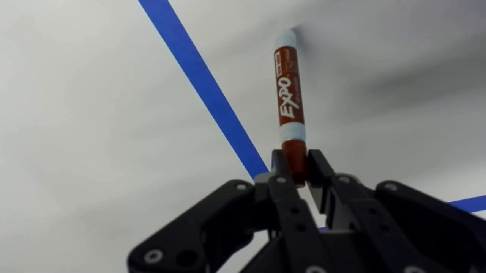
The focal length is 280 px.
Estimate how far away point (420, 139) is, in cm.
27.0
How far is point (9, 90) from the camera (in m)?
0.302
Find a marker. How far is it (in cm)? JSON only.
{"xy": [289, 96], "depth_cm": 18.6}
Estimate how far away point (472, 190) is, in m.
0.297
